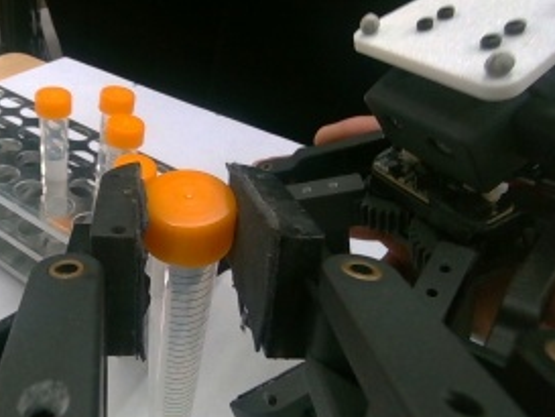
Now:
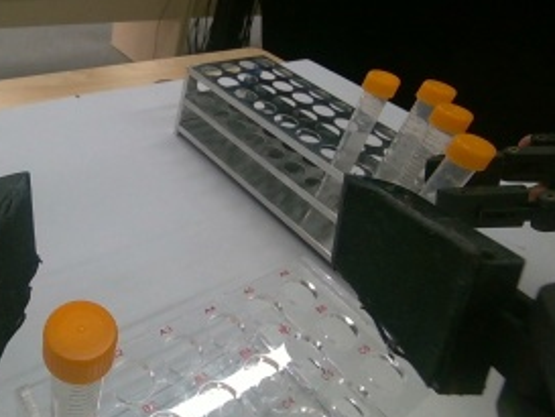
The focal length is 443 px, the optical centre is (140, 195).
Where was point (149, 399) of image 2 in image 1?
out of view
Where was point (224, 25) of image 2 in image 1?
[11, 25]
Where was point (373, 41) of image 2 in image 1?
[152, 19]
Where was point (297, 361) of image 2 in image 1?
out of view
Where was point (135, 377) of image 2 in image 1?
out of view
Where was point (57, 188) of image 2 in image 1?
out of view
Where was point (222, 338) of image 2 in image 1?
out of view
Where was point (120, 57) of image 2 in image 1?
out of view
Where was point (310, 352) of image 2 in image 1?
out of view
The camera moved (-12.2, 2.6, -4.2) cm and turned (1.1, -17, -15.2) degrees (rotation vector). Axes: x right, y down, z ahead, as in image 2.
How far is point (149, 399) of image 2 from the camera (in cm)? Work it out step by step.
Match in image 1: out of view, so can't triangulate
Estimated depth ~ 16.3 cm
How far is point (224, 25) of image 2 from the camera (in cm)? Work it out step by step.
Match in image 1: (11, 25)
Lens distortion: small
Corrected for the turn = (11, 25) rotated by (-1.1, 17, 15.2) degrees = (191, 29)
Disparity in x = 191 - 224 = -33 px
Pixels from centre = 191 - 140 = 51 px
Depth = (focal length * move right - pixels from centre * move ahead) / disparity = (443 * (-12.2) - 51 * (-4.2)) / (-33) = (-5404.6 - (-214.2)) / (-33) = -5190.4 / (-33) = 157.3 cm
